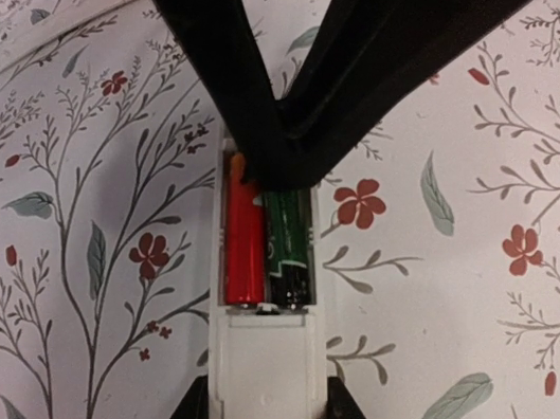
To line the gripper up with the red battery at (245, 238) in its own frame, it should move 6 millimetres left and 40 millimetres up.
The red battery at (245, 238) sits 45 millimetres from the gripper's fingertips.
